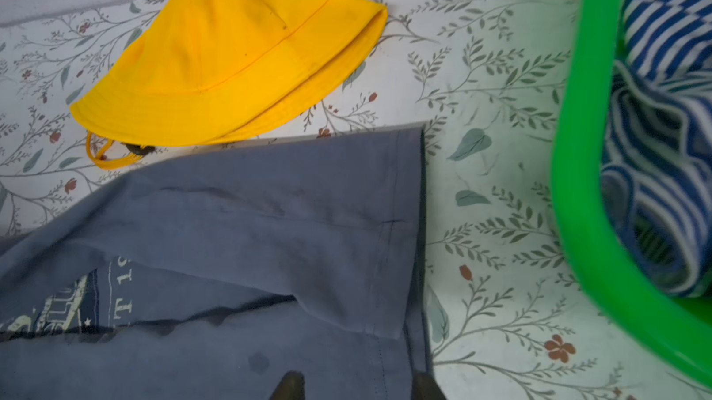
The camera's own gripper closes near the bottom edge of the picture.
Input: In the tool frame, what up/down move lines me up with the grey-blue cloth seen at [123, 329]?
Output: The up/down move of the end effector in its own frame that lines it up with the grey-blue cloth seen at [123, 329] is 8.7 centimeters down.
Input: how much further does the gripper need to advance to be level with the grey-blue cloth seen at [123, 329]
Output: About 11.0 centimeters, forward only.
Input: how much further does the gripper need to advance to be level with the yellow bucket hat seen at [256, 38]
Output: About 24.3 centimeters, forward only.
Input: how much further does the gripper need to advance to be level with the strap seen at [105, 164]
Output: About 22.9 centimeters, forward only.
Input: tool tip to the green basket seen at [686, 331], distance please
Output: Around 9.6 centimeters to the green basket seen at [686, 331].
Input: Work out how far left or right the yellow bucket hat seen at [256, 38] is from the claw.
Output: It's 9.3 centimeters to the left.
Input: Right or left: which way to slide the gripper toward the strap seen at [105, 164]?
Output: Confirmed: left.
